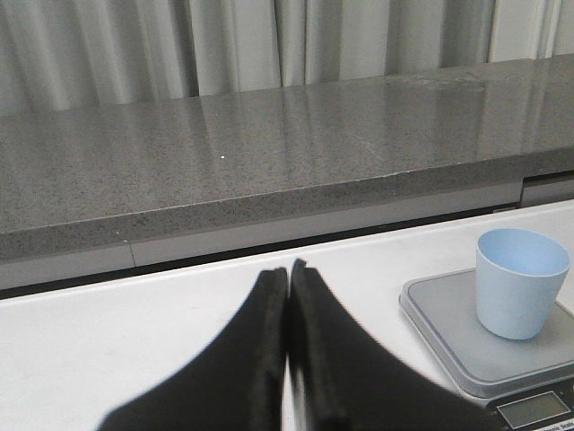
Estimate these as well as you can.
camera-to-spot at pixel (88,380) distance: 0.45 metres.
nearer the camera, the spot at pixel (24,334) or the spot at pixel (160,27): The spot at pixel (24,334).
the spot at pixel (428,241) z distance from camera: 0.63 metres.
distant one of the spot at pixel (447,113), the spot at pixel (444,32): The spot at pixel (444,32).
depth reading for the spot at pixel (10,65): 1.00 metres.
Euclidean the spot at pixel (428,241)–the spot at pixel (444,32): 0.79 metres.
